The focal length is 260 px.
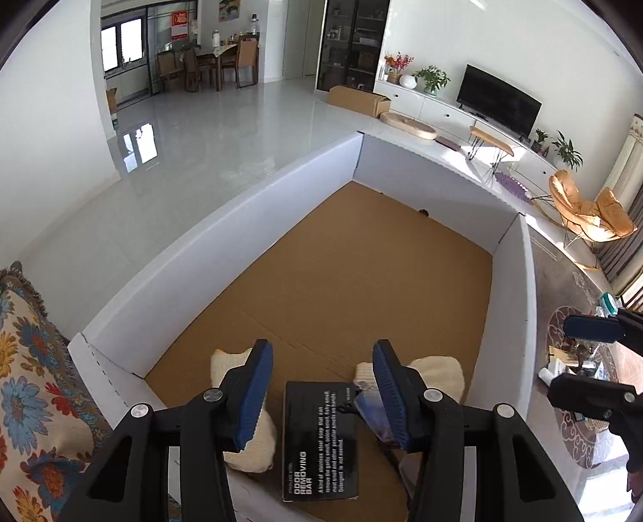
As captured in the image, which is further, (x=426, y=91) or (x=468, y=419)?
(x=426, y=91)

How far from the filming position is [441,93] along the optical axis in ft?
7.906

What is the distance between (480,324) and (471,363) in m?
0.069

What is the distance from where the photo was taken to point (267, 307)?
0.291 m

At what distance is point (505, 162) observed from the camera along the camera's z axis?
2.236m

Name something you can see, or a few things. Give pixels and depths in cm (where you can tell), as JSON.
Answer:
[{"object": "black box", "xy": [320, 437]}, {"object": "flowered cushion", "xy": [25, 387]}, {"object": "white-walled container", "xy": [284, 186], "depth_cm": 32.8}, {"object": "dark patterned table", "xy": [564, 283]}]

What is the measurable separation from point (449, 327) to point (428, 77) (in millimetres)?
3283

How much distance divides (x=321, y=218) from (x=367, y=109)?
2831 mm

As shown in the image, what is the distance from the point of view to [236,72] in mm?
3264

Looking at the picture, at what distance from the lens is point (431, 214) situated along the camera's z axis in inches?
18.58

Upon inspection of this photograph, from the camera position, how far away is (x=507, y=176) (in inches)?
84.53

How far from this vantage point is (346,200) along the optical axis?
45.6 centimetres

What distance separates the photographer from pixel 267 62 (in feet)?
11.133

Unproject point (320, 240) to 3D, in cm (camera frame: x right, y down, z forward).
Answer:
(-0.2, -3.0, 37.5)

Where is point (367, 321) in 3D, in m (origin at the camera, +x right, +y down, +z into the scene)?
(0.054, 0.070, 0.292)

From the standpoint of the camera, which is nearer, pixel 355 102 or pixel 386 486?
pixel 386 486

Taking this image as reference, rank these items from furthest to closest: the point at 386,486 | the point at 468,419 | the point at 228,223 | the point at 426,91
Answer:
1. the point at 426,91
2. the point at 228,223
3. the point at 386,486
4. the point at 468,419

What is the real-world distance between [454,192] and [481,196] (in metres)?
0.054
